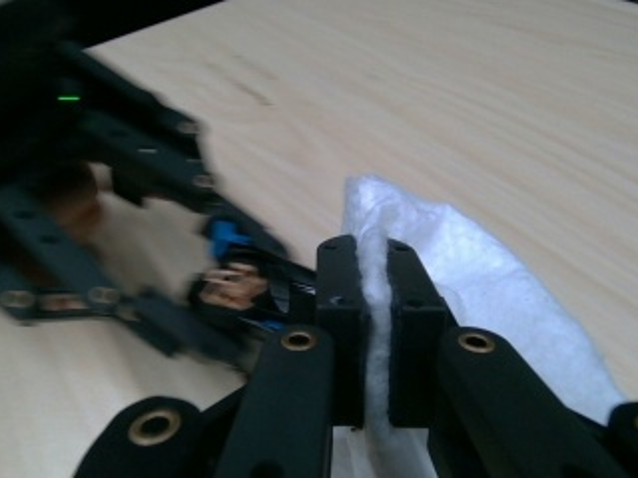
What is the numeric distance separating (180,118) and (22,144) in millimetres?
52

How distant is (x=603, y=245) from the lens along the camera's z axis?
21.1 centimetres

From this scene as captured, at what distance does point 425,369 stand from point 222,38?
0.393m

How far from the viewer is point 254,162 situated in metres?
0.272

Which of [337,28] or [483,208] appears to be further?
[337,28]

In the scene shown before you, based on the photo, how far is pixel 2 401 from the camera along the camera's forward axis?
17.8cm

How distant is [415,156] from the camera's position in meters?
0.265

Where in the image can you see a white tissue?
(483,289)

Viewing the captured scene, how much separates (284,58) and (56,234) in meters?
0.278

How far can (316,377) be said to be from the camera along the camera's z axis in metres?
0.061

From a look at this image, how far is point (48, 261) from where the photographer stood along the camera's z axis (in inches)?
5.00

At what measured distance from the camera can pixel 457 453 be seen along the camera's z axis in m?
0.064

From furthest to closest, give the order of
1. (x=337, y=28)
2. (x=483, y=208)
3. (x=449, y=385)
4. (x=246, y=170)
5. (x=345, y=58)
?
(x=337, y=28)
(x=345, y=58)
(x=246, y=170)
(x=483, y=208)
(x=449, y=385)

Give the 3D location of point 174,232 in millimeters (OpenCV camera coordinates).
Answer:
(-79, -4, 236)

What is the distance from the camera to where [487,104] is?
0.972ft

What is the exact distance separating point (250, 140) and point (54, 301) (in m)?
0.181

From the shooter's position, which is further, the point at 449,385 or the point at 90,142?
the point at 90,142

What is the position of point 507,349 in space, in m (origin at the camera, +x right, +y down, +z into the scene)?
(0.029, 0.017, 0.066)
